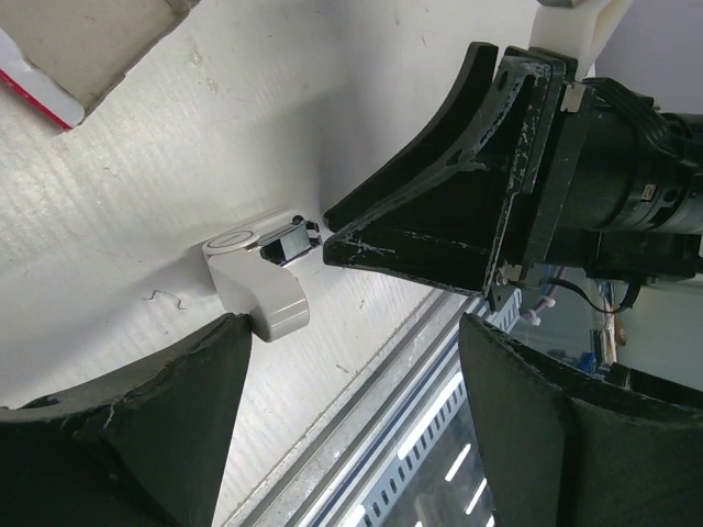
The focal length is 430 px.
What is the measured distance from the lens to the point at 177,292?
18.9 centimetres

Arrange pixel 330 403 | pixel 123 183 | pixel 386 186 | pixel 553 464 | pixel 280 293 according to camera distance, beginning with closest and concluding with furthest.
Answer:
pixel 553 464 → pixel 280 293 → pixel 123 183 → pixel 386 186 → pixel 330 403

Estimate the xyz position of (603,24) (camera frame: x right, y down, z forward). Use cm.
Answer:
(9.4, -9.1, 15.9)

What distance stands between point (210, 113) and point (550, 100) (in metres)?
0.140

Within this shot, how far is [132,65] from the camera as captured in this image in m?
0.165

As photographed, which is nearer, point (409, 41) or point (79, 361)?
point (79, 361)

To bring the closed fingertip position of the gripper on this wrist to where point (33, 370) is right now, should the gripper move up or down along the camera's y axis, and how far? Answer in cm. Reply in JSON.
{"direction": "down", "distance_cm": 1.9}

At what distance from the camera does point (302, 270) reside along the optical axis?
240 mm

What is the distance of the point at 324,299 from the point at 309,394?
0.188ft

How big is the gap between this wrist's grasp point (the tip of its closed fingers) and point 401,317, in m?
0.168

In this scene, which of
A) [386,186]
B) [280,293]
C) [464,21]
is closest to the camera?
[280,293]

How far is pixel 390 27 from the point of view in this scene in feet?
0.881

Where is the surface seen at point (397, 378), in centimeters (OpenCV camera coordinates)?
(3.4, 8.3, 32.2)

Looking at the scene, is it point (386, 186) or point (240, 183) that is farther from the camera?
point (386, 186)

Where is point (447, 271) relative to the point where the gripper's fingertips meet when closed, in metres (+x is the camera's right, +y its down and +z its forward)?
(0.045, -0.016, 0.053)

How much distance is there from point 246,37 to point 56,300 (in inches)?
5.50

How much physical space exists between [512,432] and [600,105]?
0.152 m

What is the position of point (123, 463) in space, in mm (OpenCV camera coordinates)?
(-38, 33, 71)

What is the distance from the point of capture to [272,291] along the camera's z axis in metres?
0.148

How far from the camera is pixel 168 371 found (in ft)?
0.298

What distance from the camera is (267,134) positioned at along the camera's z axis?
0.213 m

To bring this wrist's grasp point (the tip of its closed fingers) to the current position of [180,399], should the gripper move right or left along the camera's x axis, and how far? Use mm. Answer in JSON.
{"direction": "left", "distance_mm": 37}

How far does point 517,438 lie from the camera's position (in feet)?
0.299

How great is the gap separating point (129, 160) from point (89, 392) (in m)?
0.119

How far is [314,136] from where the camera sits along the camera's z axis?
23.5 cm

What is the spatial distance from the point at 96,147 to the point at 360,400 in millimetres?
216

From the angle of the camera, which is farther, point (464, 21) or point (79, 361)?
point (464, 21)
